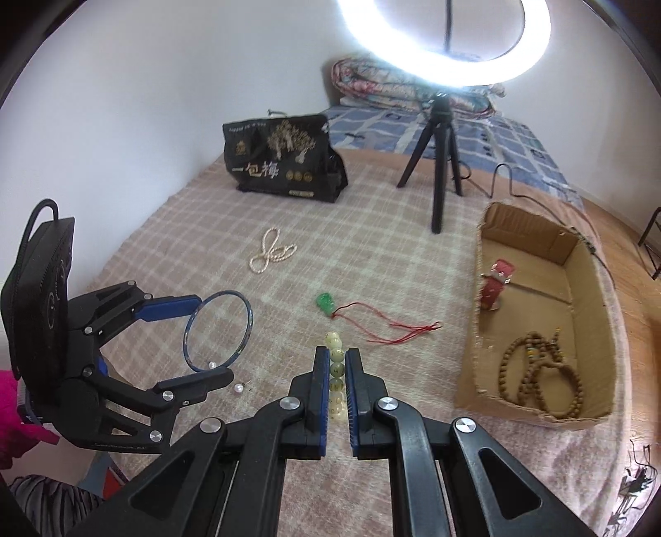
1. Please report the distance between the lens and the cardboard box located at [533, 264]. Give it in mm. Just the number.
273
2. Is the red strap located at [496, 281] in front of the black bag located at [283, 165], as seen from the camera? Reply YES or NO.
YES
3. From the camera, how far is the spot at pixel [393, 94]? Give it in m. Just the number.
0.842
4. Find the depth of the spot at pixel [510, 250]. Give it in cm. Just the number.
29.3
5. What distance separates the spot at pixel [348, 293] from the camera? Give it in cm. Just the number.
28.6
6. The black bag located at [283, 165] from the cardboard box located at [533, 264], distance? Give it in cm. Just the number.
42.4
